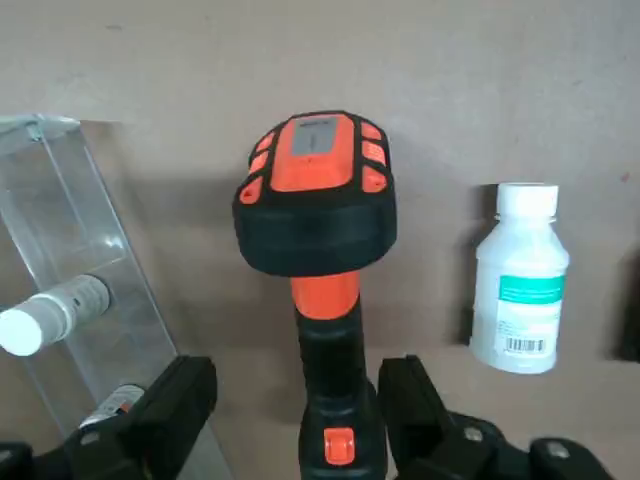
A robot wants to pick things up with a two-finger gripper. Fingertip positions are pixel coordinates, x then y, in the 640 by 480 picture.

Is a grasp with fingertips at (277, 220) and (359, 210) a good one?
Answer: No

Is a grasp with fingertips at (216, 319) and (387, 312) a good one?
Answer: No

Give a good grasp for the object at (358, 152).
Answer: [[315, 104], [321, 299]]

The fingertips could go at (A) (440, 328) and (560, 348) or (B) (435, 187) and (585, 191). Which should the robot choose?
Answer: A

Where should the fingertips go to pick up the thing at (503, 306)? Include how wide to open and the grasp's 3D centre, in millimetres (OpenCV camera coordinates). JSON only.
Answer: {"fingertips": [[434, 271], [582, 272]], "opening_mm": 84, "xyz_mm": [106, 16, 222]}

